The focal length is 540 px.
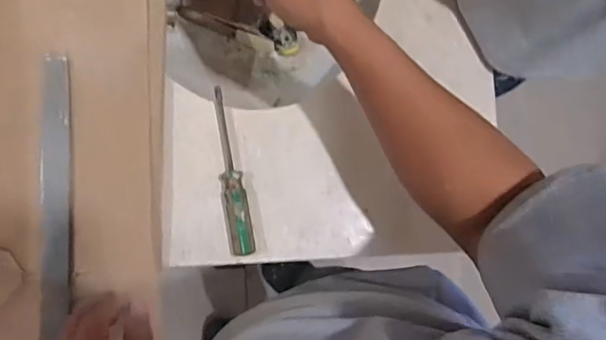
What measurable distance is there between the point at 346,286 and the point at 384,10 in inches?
12.29

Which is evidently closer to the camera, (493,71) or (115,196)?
(115,196)

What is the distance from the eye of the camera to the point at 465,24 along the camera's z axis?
2.013ft

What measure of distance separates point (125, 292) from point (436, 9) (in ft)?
1.514

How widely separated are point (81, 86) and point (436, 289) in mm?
436

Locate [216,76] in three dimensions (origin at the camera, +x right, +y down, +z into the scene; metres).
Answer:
(-0.114, -0.124, 0.710)

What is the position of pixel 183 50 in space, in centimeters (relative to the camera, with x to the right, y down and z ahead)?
(-15.8, -16.0, 71.7)

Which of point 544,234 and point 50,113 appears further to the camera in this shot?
point 50,113

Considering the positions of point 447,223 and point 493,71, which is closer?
point 447,223

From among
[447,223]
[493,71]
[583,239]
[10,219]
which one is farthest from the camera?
[493,71]

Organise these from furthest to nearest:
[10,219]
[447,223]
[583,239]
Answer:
[10,219] → [447,223] → [583,239]

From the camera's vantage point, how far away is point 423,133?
442mm

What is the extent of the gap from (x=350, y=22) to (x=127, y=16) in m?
0.267

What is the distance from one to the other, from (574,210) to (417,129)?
14.4 cm

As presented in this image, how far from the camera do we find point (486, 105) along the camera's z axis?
0.629m

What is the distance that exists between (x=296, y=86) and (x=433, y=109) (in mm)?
282

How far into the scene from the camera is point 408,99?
442 millimetres

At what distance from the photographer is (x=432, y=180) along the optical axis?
447 mm

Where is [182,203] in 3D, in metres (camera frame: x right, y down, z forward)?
(-0.128, 0.036, 0.578)

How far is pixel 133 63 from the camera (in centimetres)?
57.3

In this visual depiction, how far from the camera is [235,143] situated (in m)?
0.586

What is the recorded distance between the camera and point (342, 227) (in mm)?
588

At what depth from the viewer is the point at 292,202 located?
0.591 meters
